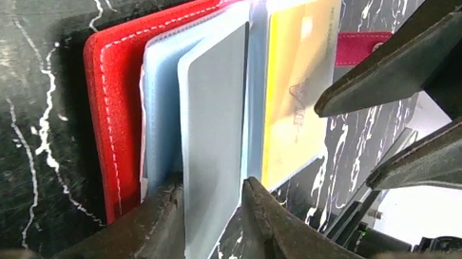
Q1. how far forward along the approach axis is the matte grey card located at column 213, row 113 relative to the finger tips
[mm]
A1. 16 millimeters.

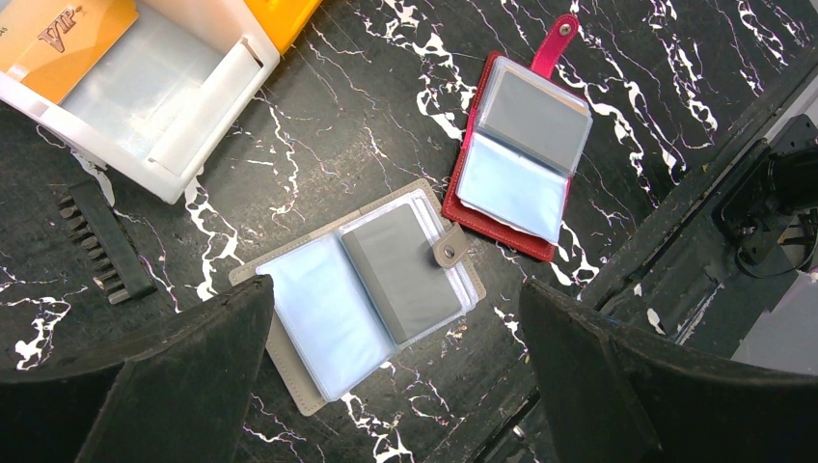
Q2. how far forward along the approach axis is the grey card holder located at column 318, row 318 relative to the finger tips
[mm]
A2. 46 millimeters.

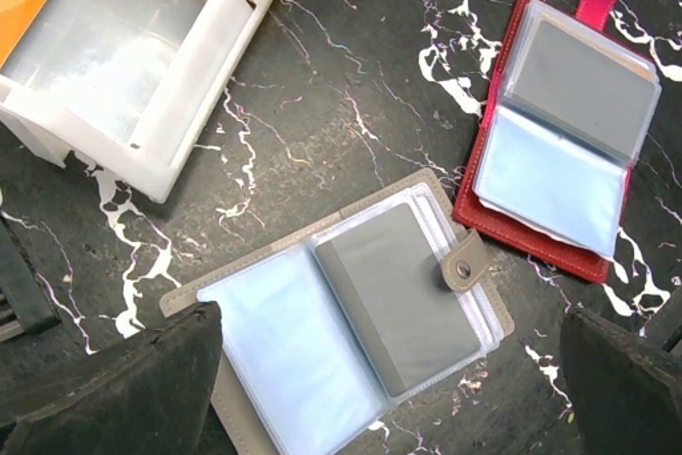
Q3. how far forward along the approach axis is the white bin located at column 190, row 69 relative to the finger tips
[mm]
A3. 141 millimeters.

